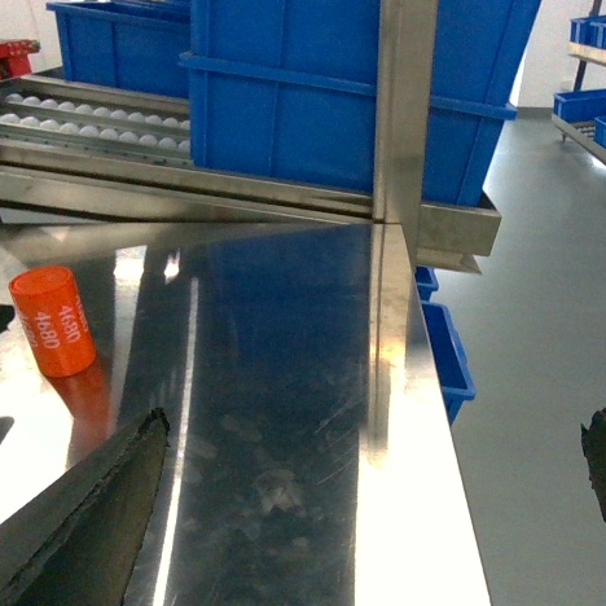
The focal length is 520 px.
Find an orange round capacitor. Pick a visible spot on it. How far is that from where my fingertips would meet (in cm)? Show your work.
Where the fingertips would meet: pixel (372, 423), depth ≈ 10.1 cm
Orange round capacitor: pixel (45, 291), depth ≈ 39.4 cm
Ahead = object depth − fingertip depth = 39.4 − 10.1 = 29.3 cm
Right of the fingertips ≈ -22.3 cm
Down from the fingertips ≈ -3.4 cm
Total distance = √(ahead² + right² + down²) = √(29.3² + (-22.3)² + (-3.4)²) = 37.0 cm
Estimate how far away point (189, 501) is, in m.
0.328
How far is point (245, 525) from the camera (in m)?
0.313
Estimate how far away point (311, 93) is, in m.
0.732
